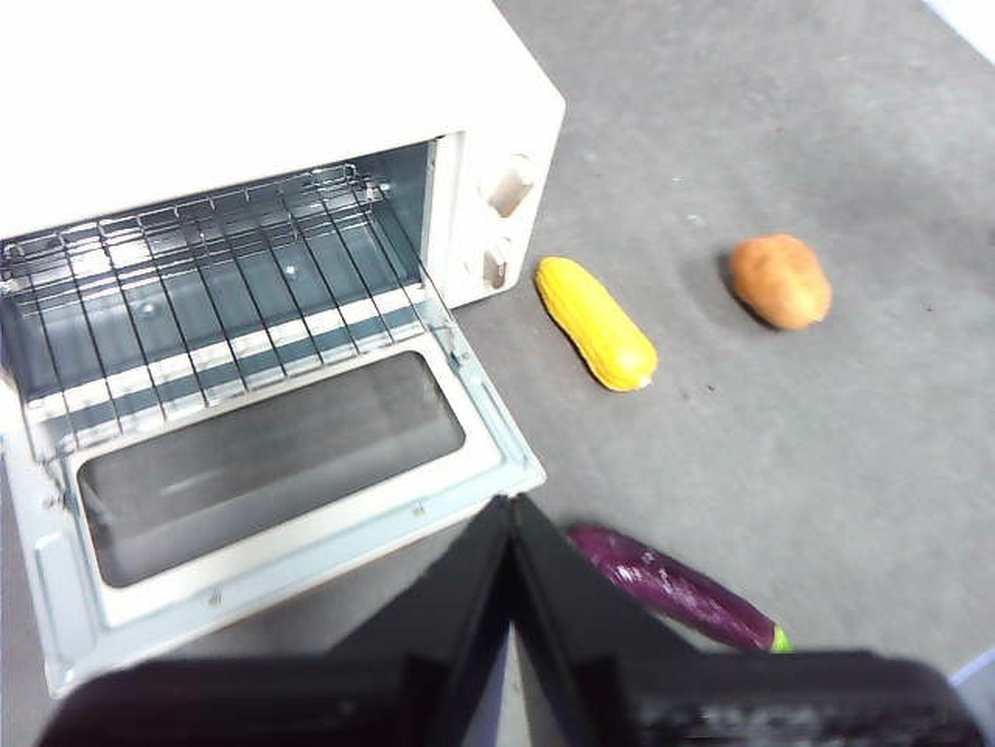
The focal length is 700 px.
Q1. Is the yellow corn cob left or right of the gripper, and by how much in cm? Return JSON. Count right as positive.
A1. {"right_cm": 6.6}

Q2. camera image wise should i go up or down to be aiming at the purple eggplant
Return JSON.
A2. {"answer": "down"}

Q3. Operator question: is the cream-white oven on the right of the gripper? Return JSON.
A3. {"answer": false}

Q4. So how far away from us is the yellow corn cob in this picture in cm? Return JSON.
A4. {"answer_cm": 53.5}

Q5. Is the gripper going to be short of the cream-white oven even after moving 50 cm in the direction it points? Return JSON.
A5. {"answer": false}

